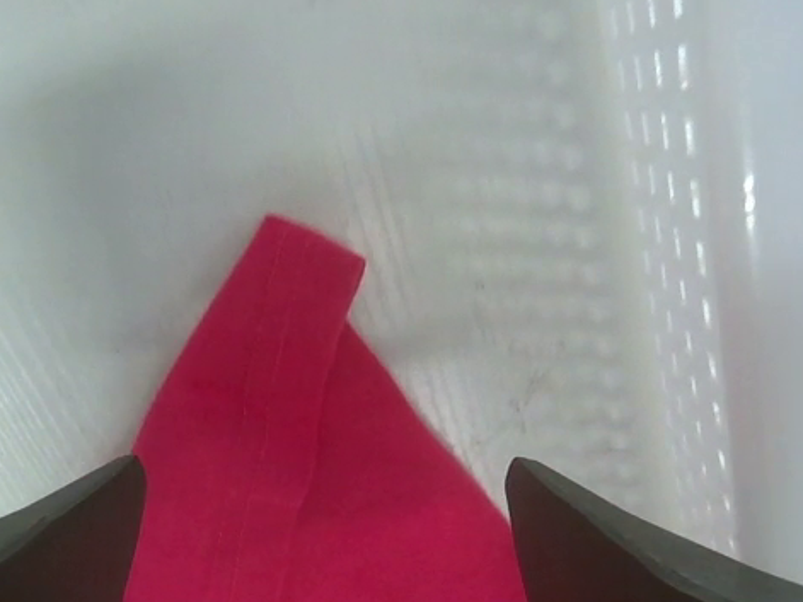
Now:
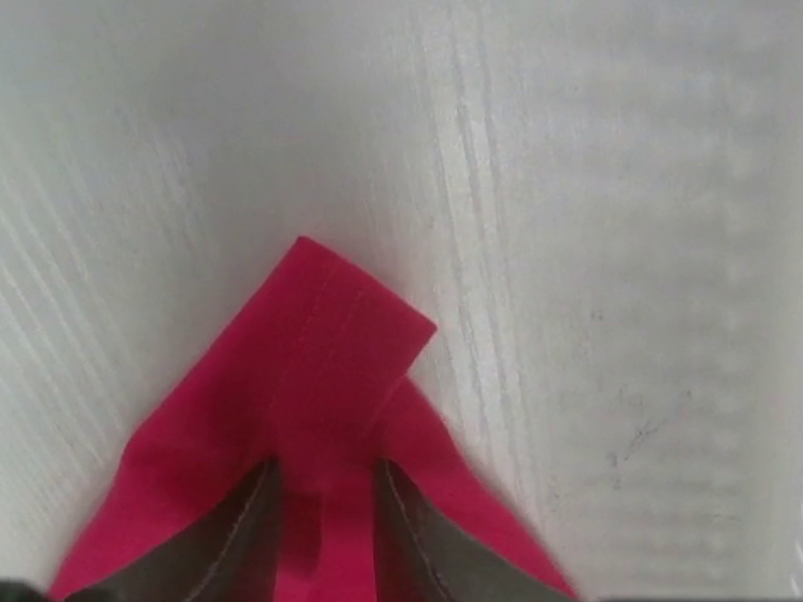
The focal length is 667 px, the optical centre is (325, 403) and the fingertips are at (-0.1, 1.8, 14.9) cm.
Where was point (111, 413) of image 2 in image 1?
[118, 398]
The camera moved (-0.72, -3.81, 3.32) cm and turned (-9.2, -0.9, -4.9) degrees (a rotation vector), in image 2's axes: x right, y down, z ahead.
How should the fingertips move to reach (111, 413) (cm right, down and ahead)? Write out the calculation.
Match in image 1: (118, 398)
Lens distortion: small
Without the rotation = (118, 398) rotated by (9.2, 0.9, 4.9) degrees = (132, 273)
Disparity in y = 273 - 413 = -140 px
Pixels from centre = 273 - 403 = -130 px
Depth = (focal length * move down - pixels from centre * move ahead) / disparity = (667 * (-3.81) - (-130) * 3.32) / (-140) = (-2541.27 - (-431.6)) / (-140) = -2109.67 / (-140) = 15.1 cm
Right of the camera = (x - centre x) * depth / focal length = (111 - 325) * 15.1 / 667 = -4.8 cm
Down from the camera = (y - centre y) * depth / focal length = (413 - 403) * 15.1 / 667 = 0.2 cm
Offset = (right, down, depth) - fingertips = (-4.8, 0.2, 15.1) - (-0.1, 1.8, 14.9) = (-4.7, -1.6, 0.2) cm
If I closed now, would that point be between the fingertips? maybe
